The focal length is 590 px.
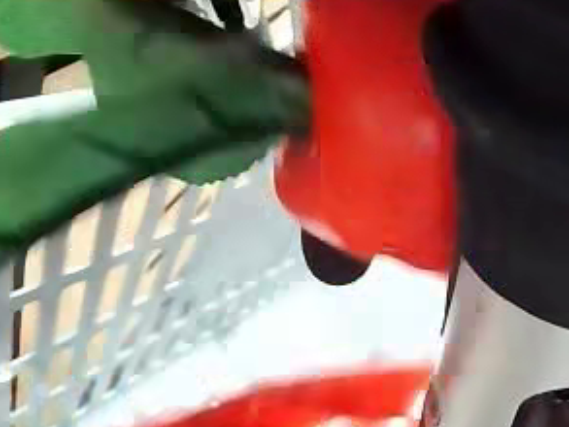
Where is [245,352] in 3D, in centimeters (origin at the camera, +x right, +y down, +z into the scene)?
(-2.0, 7.8, 33.9)

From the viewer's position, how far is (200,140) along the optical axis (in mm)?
111

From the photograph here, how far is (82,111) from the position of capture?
11.3 centimetres

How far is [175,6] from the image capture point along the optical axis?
116 mm

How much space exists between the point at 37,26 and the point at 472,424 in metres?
0.10

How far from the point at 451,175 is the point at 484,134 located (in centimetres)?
2.4

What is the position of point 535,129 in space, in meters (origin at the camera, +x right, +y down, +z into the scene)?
(0.026, -0.009, 0.058)

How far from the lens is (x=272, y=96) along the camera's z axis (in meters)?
0.10

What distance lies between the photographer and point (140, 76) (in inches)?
4.46

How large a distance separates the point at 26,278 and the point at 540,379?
0.19 m

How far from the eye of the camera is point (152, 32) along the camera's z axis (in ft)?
0.37

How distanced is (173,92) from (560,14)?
74 millimetres

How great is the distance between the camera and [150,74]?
113mm

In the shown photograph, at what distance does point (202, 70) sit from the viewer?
0.358 feet

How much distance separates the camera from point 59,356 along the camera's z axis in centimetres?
26.1

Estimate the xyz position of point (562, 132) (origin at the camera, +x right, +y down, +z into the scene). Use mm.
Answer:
(28, -8, 56)
